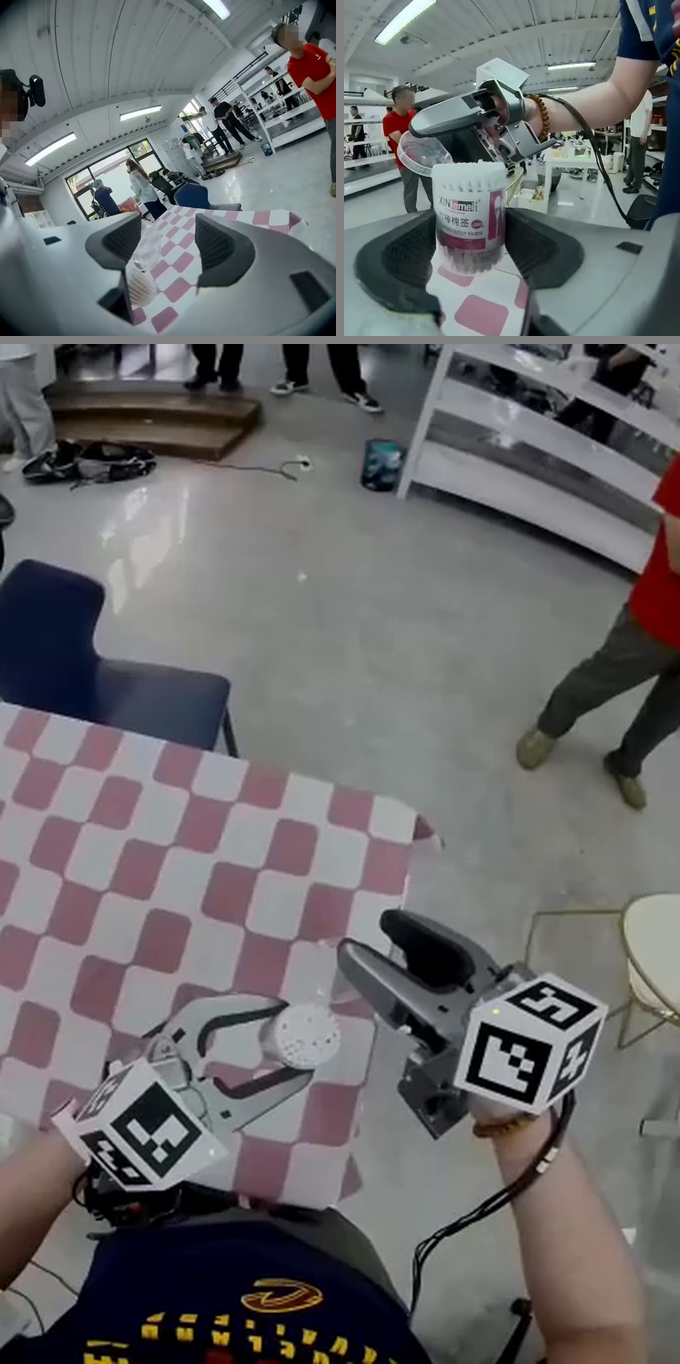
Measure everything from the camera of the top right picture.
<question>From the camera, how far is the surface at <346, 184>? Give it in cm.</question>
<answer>146.9</answer>
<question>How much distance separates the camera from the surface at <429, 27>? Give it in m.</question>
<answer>1.256</answer>
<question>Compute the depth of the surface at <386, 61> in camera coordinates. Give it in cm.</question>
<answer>163.9</answer>
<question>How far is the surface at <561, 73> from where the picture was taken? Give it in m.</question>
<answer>4.294</answer>
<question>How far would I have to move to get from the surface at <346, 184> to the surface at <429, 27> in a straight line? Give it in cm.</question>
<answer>341.7</answer>
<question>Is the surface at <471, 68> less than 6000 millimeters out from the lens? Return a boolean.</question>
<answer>true</answer>
